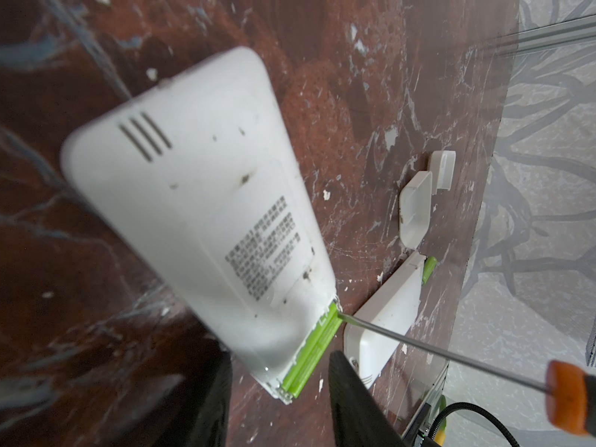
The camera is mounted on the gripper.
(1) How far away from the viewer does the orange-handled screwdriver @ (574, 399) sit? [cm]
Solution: Roughly 7.8 cm.
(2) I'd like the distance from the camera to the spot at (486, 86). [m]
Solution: Roughly 0.402 m.
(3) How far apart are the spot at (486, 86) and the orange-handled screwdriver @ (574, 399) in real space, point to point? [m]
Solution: Roughly 0.452 m.
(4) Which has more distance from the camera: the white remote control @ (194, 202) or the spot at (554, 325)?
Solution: The spot at (554, 325).
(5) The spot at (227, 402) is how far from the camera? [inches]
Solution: Roughly 3.4 in.
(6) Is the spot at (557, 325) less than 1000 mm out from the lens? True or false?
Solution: True.
